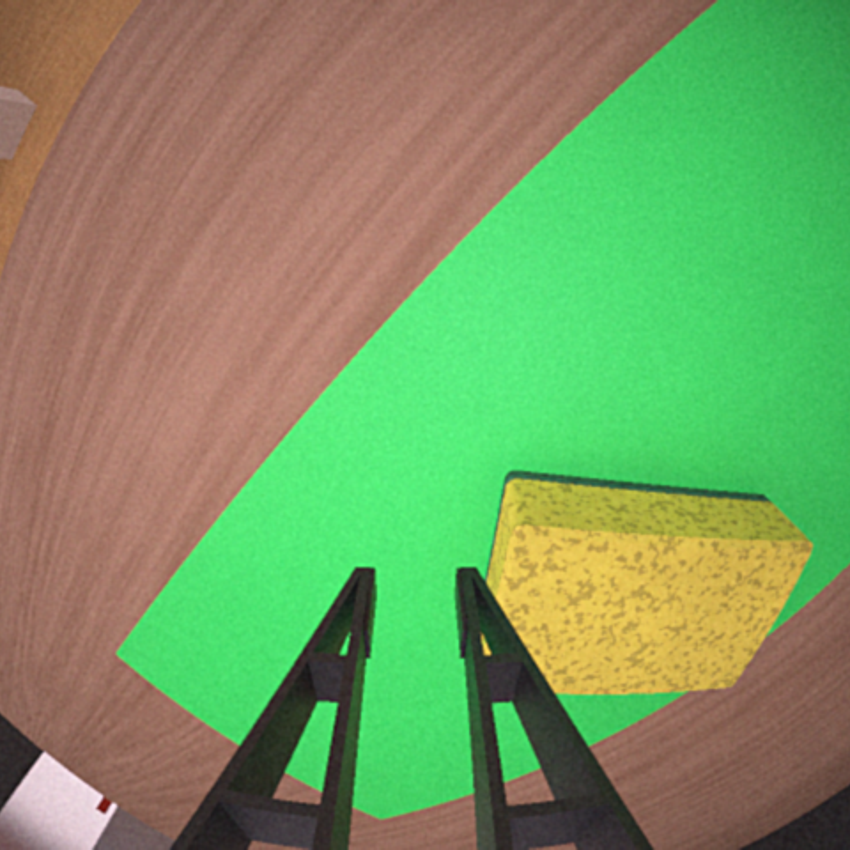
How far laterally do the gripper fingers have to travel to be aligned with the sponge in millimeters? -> 68 mm right
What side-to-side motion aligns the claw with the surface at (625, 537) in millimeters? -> 60 mm right
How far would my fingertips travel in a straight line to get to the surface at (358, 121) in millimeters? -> approx. 136 mm
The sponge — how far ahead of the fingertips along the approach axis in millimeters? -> approx. 16 mm
